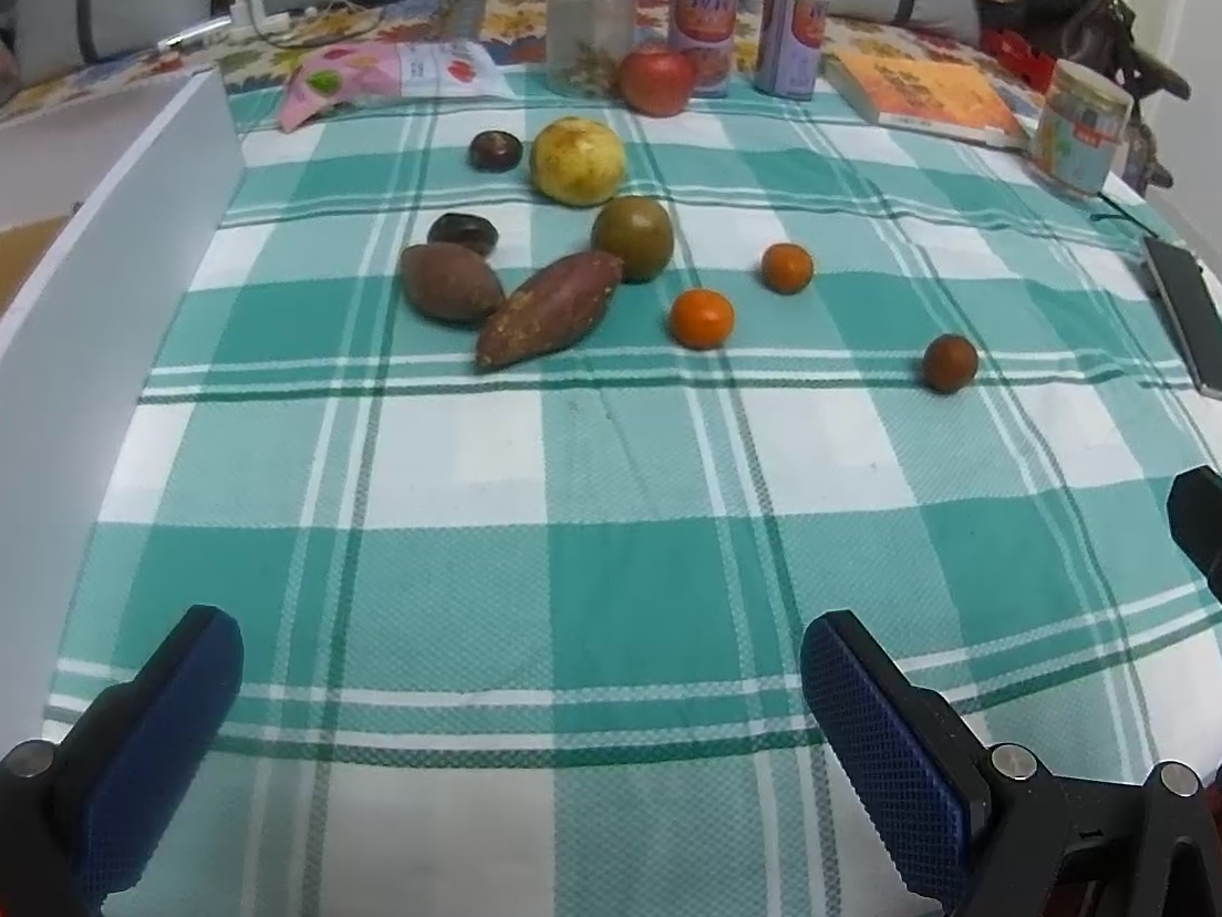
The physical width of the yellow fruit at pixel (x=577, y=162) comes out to 6 cm.
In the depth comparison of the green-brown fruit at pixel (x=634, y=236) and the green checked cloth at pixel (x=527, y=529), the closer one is the green checked cloth.
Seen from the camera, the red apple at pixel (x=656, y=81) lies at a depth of 52 cm.
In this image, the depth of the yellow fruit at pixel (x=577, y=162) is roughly 41 cm.
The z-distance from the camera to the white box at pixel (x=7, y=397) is 22 cm.
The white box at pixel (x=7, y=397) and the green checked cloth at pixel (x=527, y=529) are 22 cm apart.
